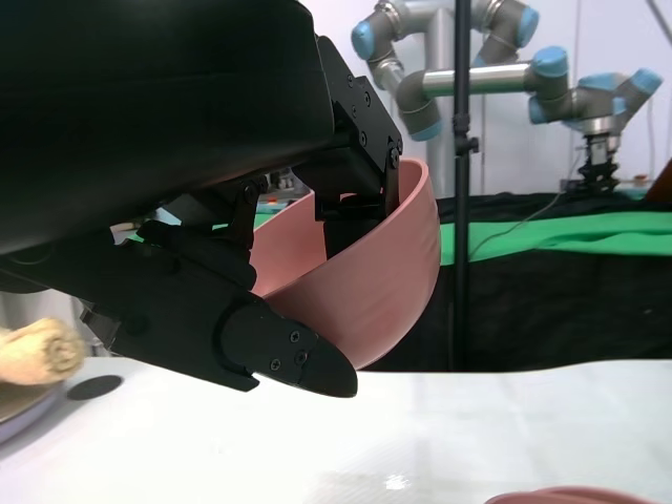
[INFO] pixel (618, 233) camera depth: 27.5 inches
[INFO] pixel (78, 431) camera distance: 14.7 inches
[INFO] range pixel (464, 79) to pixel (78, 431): 26.5 inches
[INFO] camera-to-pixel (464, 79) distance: 25.6 inches
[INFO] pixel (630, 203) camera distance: 38.2 inches
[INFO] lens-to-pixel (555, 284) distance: 26.5 inches
